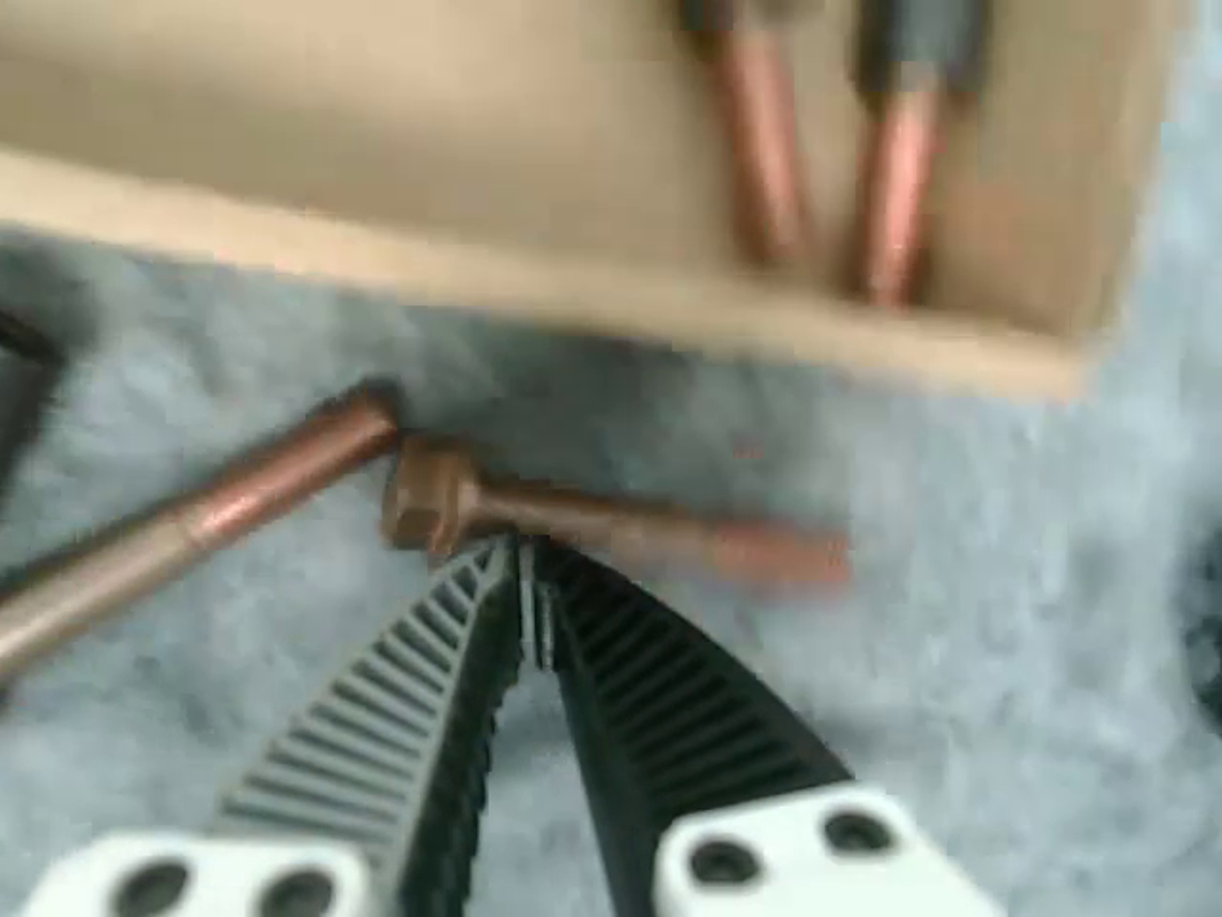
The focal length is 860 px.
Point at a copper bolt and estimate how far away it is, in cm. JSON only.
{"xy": [440, 505], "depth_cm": 11.9}
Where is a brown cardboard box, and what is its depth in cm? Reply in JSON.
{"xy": [503, 157], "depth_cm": 12.6}
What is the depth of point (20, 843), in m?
0.122
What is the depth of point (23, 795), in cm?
12.2
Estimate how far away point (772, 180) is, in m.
0.127
